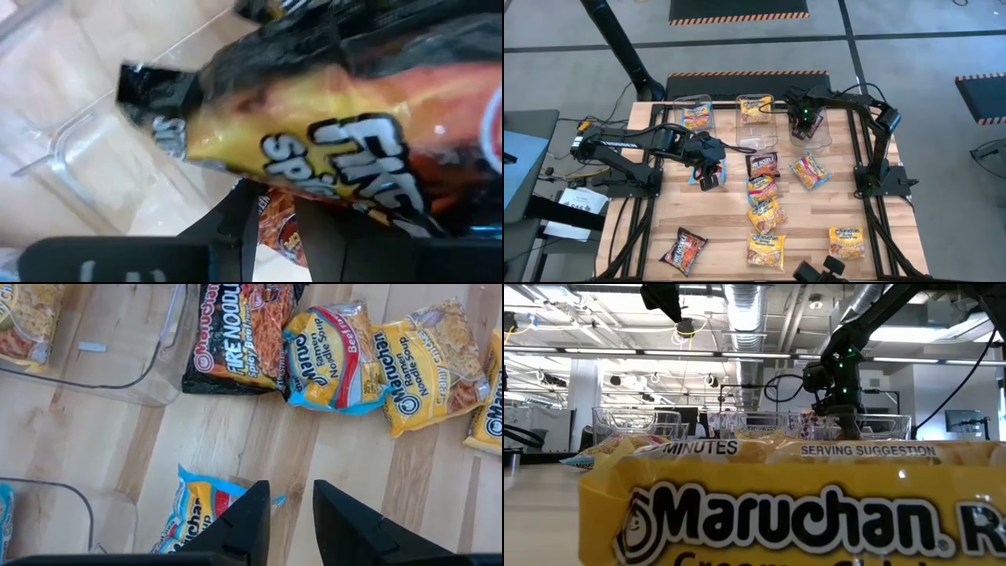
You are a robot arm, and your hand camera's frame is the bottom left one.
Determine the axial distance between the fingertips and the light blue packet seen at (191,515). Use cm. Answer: Approximately 15 centimeters
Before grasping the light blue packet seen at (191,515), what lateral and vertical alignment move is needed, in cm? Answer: Left: 8 centimeters; down: 11 centimeters
